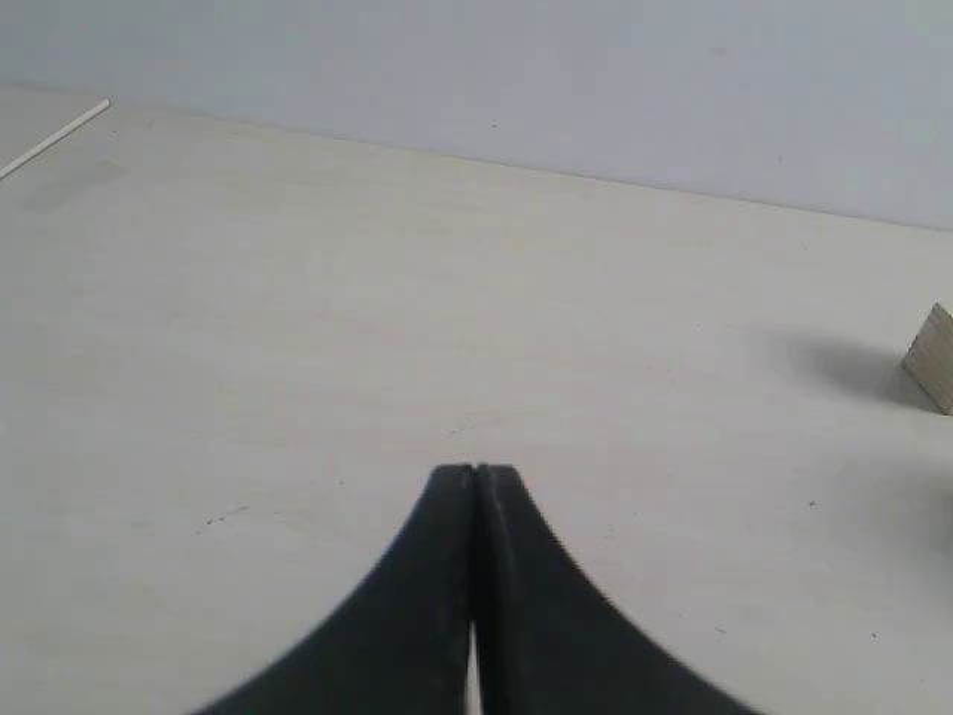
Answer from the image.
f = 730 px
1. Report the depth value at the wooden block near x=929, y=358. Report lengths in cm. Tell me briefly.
Maybe 46.3 cm.
